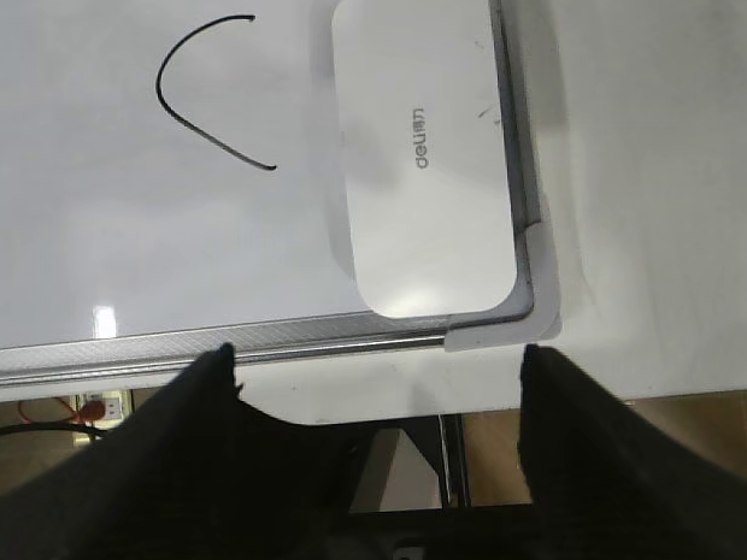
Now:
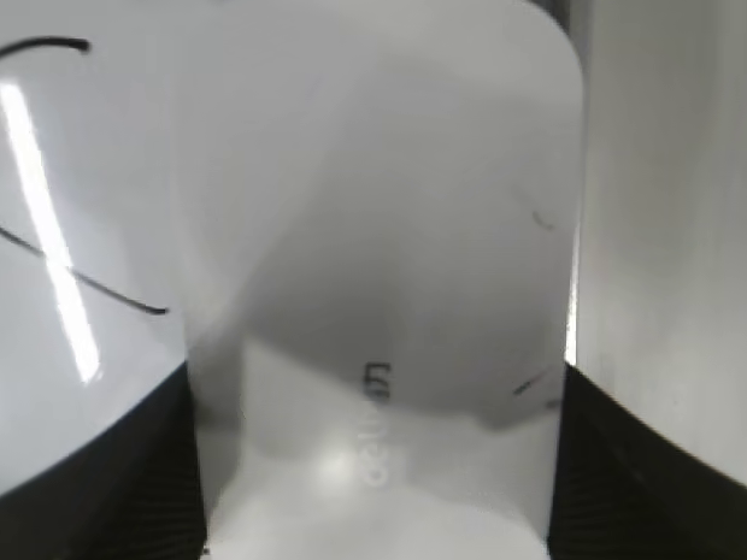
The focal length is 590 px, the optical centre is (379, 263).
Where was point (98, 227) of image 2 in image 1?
[245, 117]
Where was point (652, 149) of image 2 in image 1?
[563, 50]
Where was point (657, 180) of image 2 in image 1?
[570, 68]
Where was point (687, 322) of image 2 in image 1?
[612, 162]
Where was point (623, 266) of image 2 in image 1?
[562, 126]
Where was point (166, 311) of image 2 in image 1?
[275, 167]
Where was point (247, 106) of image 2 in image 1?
out of view
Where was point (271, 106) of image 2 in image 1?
out of view
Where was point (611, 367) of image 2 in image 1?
[569, 201]
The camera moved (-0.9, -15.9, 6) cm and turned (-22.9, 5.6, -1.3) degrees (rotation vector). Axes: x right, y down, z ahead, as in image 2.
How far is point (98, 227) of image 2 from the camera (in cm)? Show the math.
Match in image 1: (245, 117)
Lens distortion: small
Without the rotation = (245, 117) rotated by (22.9, -5.6, 1.3) degrees = (153, -194)
Disparity in y = -194 - 227 = -421 px
Pixels from centre = -194 - 263 = -457 px
Depth = (focal length * move down - pixels from centre * move ahead) / disparity = (590 * (-15.9) - (-457) * 6) / (-421) = (-9381 - (-2742)) / (-421) = -6639 / (-421) = 15.8 cm
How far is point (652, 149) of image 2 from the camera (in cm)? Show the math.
Match in image 1: (563, 50)
Lens distortion: small
Without the rotation = (563, 50) rotated by (22.9, -5.6, 1.3) degrees = (550, -264)
Disparity in y = -264 - 149 = -413 px
Pixels from centre = -264 - 263 = -527 px
Depth = (focal length * move down - pixels from centre * move ahead) / disparity = (590 * (-15.9) - (-527) * 6) / (-413) = (-9381 - (-3162)) / (-413) = -6219 / (-413) = 15.1 cm
